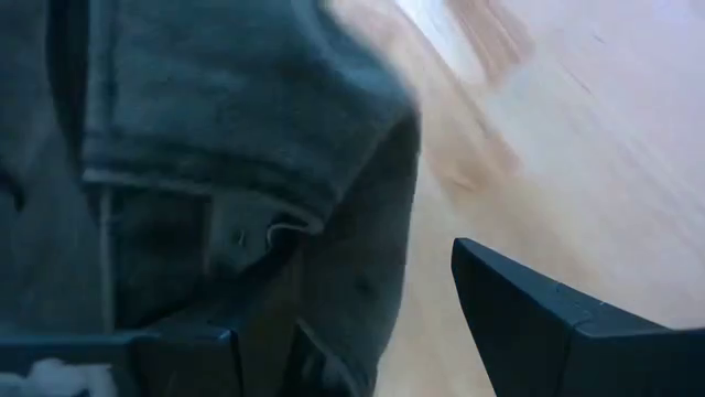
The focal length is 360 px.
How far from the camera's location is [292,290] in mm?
90

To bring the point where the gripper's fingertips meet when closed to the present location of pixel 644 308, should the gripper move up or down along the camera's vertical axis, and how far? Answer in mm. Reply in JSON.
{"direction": "down", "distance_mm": 22}

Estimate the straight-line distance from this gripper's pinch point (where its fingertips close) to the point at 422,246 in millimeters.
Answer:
103

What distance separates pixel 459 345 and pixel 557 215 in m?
0.078

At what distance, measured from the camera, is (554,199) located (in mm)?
164

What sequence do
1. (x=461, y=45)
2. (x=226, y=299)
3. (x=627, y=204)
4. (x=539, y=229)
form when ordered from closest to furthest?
(x=226, y=299) → (x=627, y=204) → (x=539, y=229) → (x=461, y=45)

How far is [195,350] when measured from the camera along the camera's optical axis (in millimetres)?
45

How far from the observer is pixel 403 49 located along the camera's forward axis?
25.8 cm

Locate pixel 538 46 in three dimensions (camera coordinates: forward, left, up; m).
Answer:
(0.187, -0.098, 0.080)

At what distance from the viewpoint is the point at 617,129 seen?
0.153m

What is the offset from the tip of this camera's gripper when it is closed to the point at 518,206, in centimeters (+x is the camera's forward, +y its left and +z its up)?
(6.6, -7.1, 1.5)

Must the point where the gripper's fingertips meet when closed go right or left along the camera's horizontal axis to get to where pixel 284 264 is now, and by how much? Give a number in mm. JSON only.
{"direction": "left", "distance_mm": 26}

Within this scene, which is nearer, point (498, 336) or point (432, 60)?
point (498, 336)

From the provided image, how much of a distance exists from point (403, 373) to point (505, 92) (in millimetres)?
163

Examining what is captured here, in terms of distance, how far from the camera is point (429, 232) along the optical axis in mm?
206

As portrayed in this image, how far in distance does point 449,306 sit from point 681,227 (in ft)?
0.329

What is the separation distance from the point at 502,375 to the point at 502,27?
0.194 m

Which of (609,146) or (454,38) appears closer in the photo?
(609,146)

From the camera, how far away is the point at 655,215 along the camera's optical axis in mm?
137

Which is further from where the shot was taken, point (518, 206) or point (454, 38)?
point (454, 38)

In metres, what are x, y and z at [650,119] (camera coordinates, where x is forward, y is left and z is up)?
(0.146, -0.123, 0.033)

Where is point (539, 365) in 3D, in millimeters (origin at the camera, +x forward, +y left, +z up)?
(67, -36, -31)

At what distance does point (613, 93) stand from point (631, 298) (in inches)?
3.47

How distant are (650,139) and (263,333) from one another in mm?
165

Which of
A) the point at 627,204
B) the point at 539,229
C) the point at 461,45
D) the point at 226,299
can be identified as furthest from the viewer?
the point at 461,45

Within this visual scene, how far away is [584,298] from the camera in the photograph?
7.0 cm

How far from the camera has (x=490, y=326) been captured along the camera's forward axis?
0.084m
